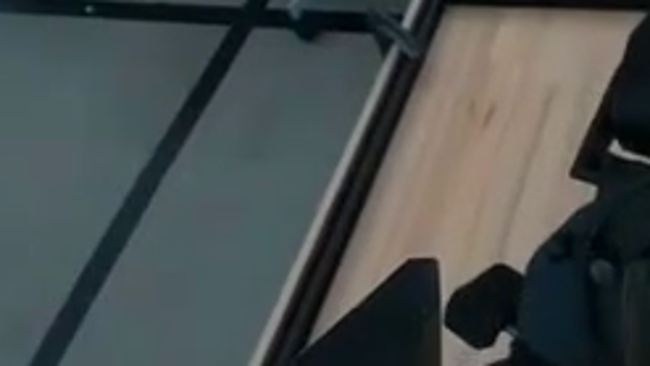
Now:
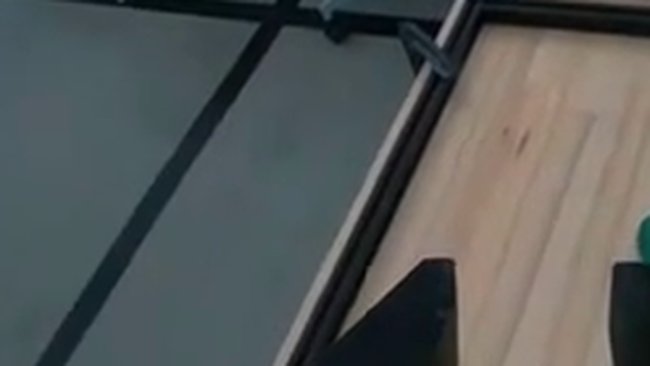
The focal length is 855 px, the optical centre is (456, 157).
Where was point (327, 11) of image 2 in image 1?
[295, 11]
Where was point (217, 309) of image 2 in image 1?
[201, 309]
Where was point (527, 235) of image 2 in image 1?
[497, 202]
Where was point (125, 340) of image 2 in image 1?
[111, 346]
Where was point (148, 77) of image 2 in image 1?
[120, 85]
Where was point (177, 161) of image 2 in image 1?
[154, 167]
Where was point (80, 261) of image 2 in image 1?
[62, 271]
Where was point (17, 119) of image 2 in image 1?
out of view
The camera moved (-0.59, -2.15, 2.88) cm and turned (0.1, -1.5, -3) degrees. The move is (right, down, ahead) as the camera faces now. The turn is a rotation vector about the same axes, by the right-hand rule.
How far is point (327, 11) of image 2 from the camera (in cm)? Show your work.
In image 1: (295, 11)
Lens distortion: small
With the camera's turn undone = (295, 11) rotated by (-0.1, 1.5, 3) degrees = (326, 6)
Shift in y = 6 − 11 = -5 px, too small to triangulate
Depth ≈ 222.1 cm
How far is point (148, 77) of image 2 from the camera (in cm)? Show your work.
In image 1: (120, 85)
Lens distortion: small
With the camera's turn undone = (120, 85) rotated by (-0.1, 1.5, 3) degrees = (150, 70)
Shift in y = 70 − 77 = -7 px, too small to triangulate
Depth ≈ 224.3 cm
